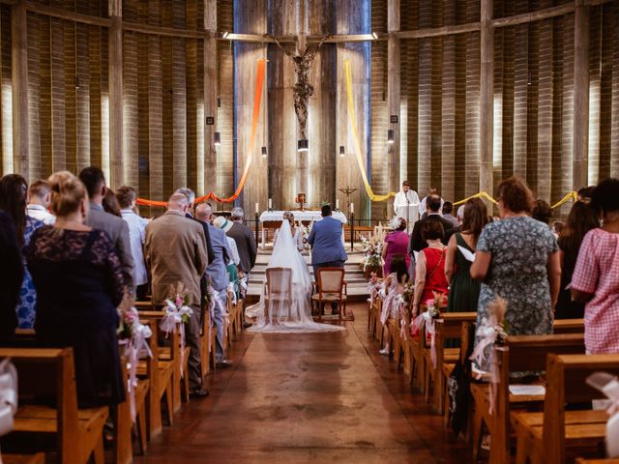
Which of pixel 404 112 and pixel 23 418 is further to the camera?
pixel 404 112

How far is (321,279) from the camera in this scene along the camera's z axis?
28.3 feet

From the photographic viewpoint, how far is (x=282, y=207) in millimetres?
16625

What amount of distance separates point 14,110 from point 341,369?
31.5 feet

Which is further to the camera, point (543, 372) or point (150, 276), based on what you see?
point (150, 276)

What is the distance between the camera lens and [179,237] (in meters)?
5.05

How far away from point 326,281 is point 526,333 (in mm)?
5101

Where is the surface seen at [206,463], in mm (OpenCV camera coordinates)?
(-572, 1286, 3934)

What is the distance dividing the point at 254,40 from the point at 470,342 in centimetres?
1319

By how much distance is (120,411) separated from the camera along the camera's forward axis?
3762 mm

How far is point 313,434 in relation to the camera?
4461 millimetres

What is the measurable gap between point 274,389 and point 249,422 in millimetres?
903

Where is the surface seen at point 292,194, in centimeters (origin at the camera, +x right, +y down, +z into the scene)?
(-40, -87, 1656)

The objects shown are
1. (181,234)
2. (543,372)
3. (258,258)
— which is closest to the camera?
(543,372)

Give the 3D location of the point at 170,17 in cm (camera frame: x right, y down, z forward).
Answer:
(-312, -481, 1592)

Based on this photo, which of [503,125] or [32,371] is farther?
[503,125]

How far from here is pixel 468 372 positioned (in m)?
4.10

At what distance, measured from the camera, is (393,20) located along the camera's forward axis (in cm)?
1561

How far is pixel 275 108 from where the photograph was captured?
16594mm

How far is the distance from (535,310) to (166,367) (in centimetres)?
241

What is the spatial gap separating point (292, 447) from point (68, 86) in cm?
1232

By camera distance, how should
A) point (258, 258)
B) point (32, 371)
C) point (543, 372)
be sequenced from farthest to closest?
point (258, 258)
point (543, 372)
point (32, 371)

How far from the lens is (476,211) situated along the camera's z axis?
14.8 ft
